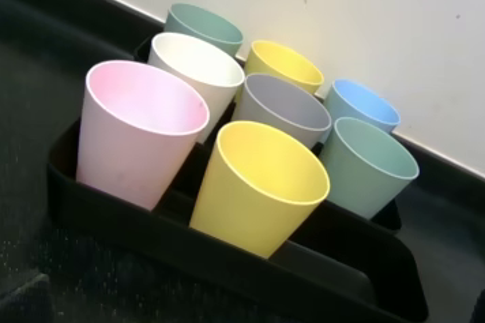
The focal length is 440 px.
Quick one: is the yellow cup @ (255, 214) under 0.04 m wide? Write 1 for yes and 0 for no.

0

What's the range from the camera to the black tray @ (354, 255), in metres? Digits only.

0.372

